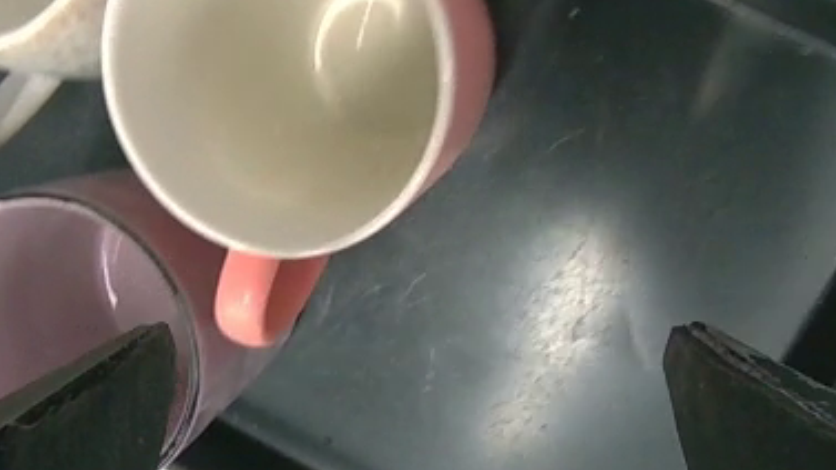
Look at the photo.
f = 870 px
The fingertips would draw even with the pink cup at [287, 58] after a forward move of 13.3 centimeters.
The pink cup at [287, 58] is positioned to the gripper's left.
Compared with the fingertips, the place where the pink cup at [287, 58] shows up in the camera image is higher.
